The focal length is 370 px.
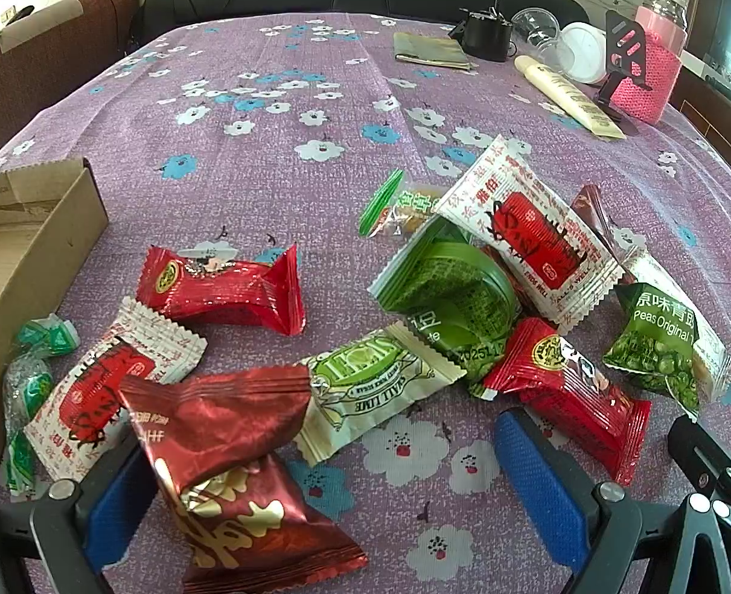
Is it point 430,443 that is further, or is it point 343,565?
point 430,443

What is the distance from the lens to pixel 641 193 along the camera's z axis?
207mm

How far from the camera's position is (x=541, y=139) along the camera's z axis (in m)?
0.23

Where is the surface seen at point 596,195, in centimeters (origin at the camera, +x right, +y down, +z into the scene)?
(10.7, -4.7, 14.4)

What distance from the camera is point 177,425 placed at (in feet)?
0.24

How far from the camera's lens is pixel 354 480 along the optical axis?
10.0cm

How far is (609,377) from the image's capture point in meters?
0.12

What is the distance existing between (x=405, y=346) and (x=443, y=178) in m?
0.11

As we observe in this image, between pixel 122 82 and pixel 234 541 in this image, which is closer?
pixel 234 541

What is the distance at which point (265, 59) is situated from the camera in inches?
12.31

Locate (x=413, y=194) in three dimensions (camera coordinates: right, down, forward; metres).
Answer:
(0.022, -0.046, 0.160)

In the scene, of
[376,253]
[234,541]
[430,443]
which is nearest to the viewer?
[234,541]

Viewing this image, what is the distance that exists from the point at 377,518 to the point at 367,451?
0.069ft

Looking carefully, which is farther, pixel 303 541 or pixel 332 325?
pixel 332 325

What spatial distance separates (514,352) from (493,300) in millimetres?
18

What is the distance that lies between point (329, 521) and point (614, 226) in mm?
216

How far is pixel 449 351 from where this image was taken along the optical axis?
0.12m

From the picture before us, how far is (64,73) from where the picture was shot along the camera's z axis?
2.657 ft

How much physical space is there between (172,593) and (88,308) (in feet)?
0.39

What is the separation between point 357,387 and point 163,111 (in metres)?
0.27

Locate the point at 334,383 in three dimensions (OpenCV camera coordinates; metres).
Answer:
(-0.008, 0.023, 0.097)

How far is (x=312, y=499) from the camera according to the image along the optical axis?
0.10 m

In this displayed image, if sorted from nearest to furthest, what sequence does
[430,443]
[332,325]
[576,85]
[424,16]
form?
1. [430,443]
2. [332,325]
3. [576,85]
4. [424,16]
